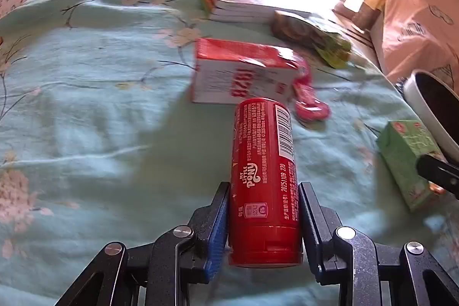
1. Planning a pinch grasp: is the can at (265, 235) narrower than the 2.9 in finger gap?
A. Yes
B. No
A
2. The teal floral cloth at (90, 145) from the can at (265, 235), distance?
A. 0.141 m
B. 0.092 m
A
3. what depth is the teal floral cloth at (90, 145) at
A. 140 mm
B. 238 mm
A
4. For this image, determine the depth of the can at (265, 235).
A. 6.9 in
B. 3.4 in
B
